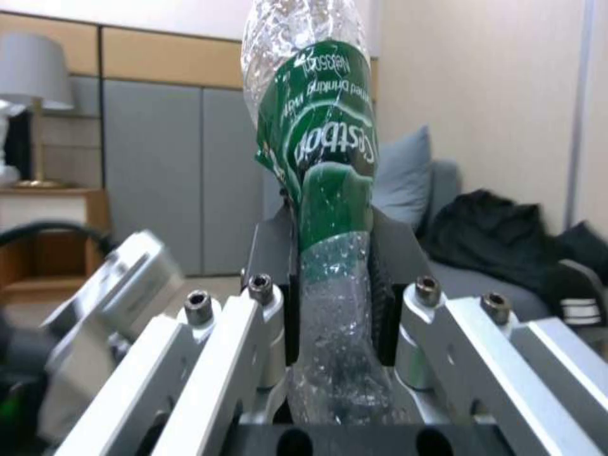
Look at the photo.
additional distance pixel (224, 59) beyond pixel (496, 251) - 0.93 m
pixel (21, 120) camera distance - 1.63 m
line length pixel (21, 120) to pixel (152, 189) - 0.70 m
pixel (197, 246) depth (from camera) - 1.91 m
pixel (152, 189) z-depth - 1.79 m
